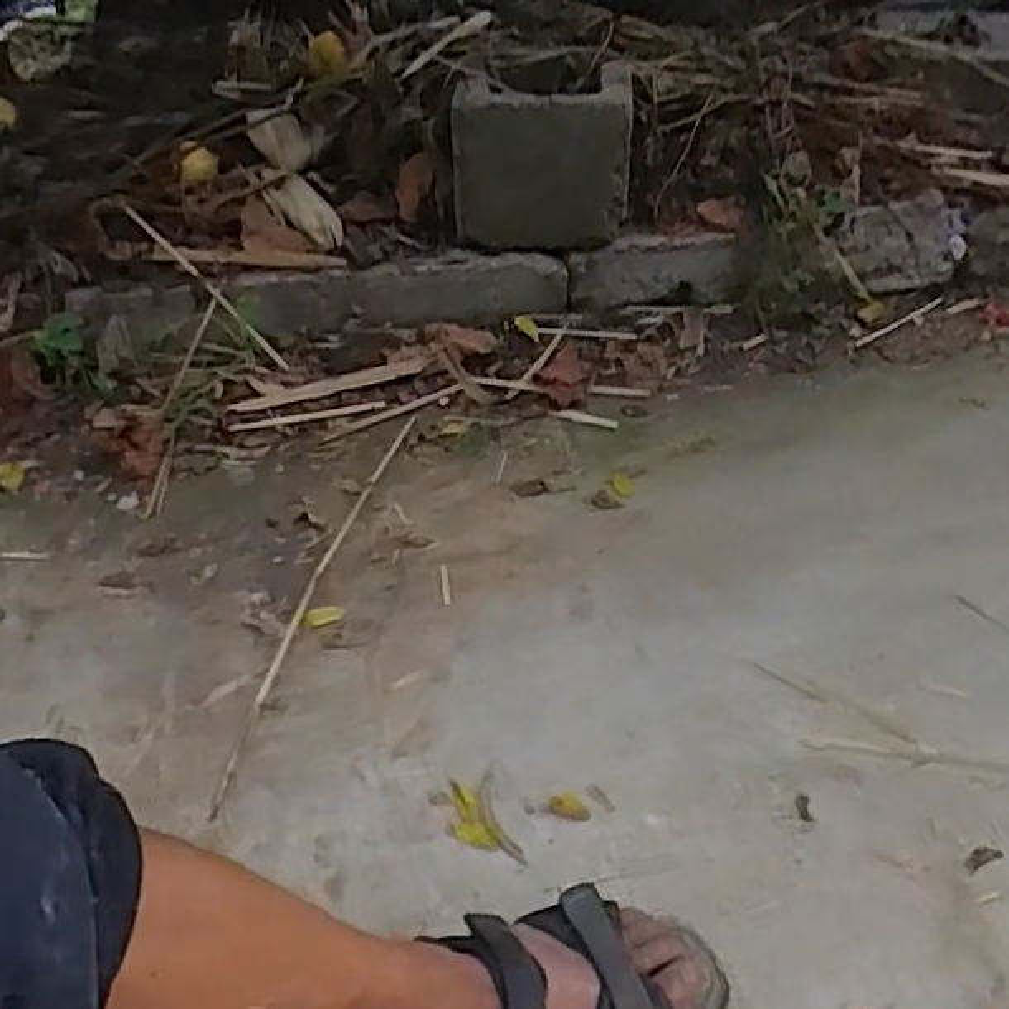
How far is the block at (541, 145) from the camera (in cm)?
121.4
